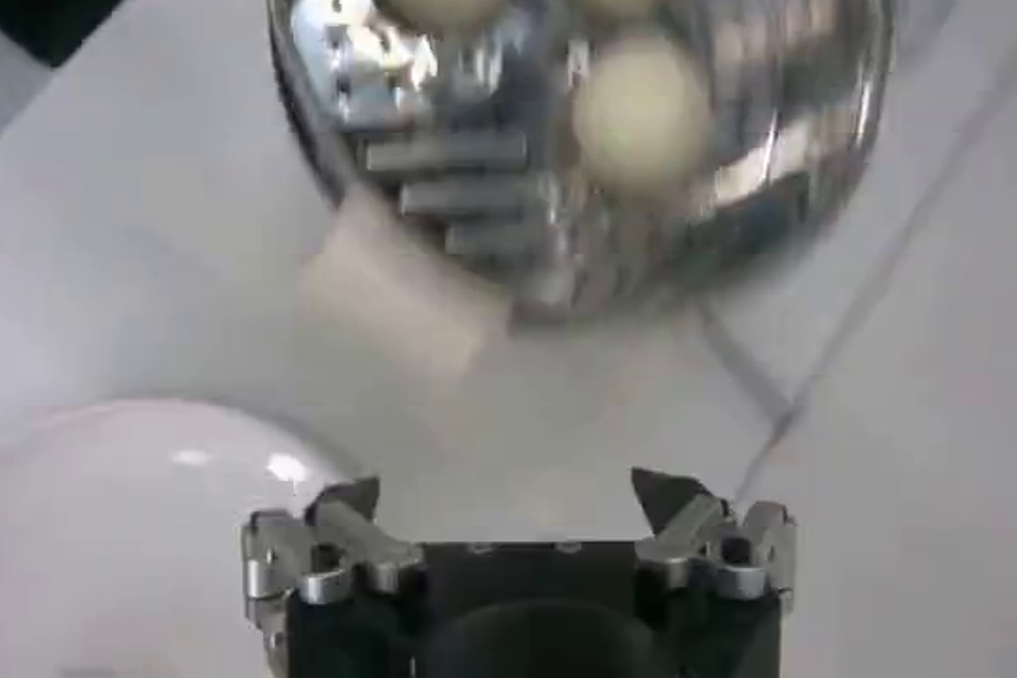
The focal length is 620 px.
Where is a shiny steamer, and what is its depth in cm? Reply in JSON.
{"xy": [608, 207], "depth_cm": 33.2}
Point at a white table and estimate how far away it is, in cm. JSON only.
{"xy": [97, 264], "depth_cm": 41.2}
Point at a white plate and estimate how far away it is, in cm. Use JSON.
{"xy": [78, 493], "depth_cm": 39.8}
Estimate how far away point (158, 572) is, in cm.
41.1
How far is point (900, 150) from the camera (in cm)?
56.0
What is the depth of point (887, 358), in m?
0.554
